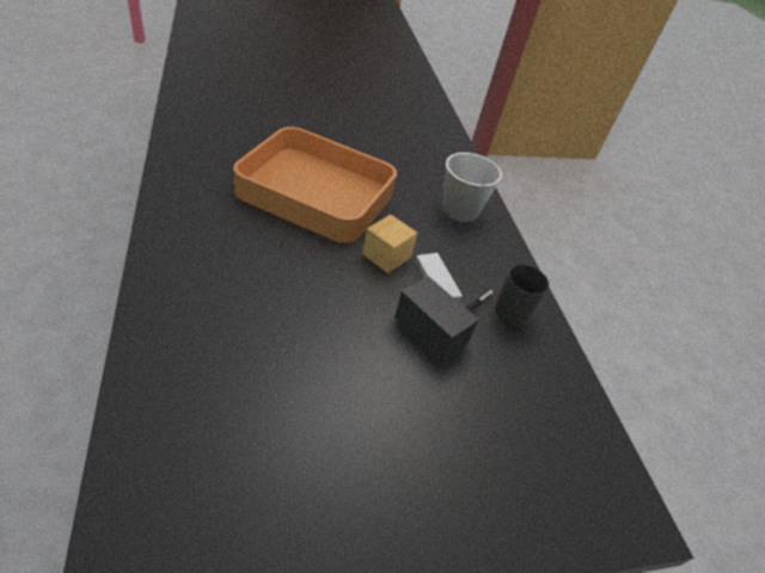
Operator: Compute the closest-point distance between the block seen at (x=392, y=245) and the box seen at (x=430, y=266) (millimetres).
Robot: Approx. 9 millimeters
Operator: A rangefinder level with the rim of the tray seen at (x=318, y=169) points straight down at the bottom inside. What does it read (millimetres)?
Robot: Approx. 40 millimeters
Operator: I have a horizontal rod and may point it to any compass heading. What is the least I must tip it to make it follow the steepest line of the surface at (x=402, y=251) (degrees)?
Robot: Approx. 89 degrees
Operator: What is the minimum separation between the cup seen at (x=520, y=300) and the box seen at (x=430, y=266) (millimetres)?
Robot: Approx. 49 millimeters
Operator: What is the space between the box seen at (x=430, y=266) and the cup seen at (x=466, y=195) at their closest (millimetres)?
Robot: Approx. 106 millimeters
